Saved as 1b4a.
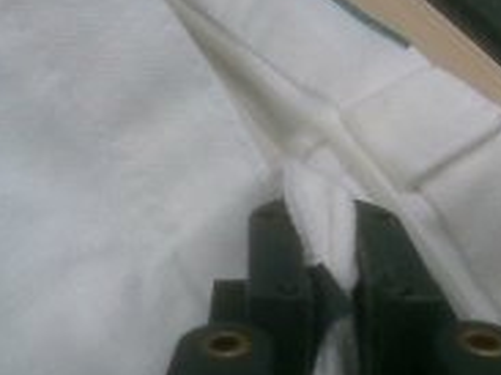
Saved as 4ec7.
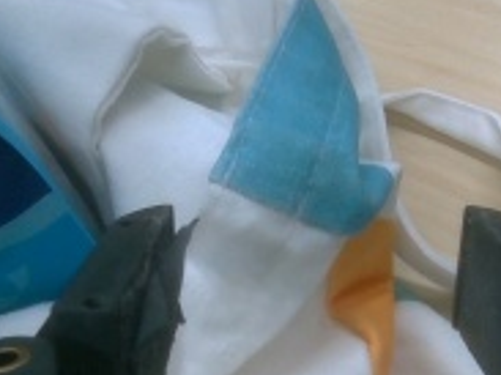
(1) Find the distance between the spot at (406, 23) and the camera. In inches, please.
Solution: Roughly 12.9 inches.
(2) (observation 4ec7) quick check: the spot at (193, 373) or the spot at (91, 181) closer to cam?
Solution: That's the spot at (193, 373).
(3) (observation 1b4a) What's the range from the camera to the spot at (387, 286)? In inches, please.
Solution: I'd say 3.0 inches.
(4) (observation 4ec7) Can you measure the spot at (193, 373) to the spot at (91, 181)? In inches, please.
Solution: Straight line: 2.6 inches.
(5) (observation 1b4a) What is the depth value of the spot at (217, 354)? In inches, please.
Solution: Around 2.7 inches.
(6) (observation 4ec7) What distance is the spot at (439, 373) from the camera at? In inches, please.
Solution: It's roughly 7.3 inches from the lens.
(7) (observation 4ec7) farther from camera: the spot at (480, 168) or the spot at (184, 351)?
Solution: I think the spot at (480, 168).
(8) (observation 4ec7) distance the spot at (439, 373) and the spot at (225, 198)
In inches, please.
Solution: Somewhere around 3.9 inches.
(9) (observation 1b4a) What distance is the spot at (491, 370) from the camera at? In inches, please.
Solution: Looks like 2.5 inches.
